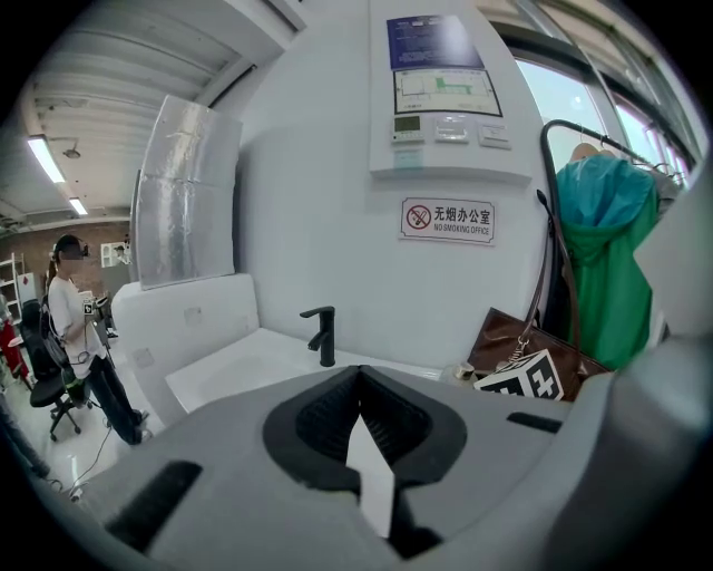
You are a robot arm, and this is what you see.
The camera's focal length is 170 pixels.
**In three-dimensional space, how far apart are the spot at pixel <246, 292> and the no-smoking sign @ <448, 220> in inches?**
28.6

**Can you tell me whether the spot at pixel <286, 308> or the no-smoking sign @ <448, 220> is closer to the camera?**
no-smoking sign @ <448, 220>

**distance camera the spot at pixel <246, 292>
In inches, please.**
23.4

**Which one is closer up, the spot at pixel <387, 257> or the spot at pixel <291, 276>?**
spot at pixel <387, 257>

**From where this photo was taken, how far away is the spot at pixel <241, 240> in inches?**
26.0

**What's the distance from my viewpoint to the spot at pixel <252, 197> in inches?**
23.9

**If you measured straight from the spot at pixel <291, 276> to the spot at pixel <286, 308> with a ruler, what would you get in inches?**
5.1

